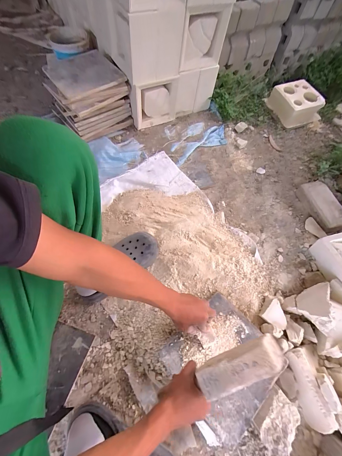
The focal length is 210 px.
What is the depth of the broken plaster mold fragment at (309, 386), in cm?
54.4
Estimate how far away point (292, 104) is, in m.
1.12
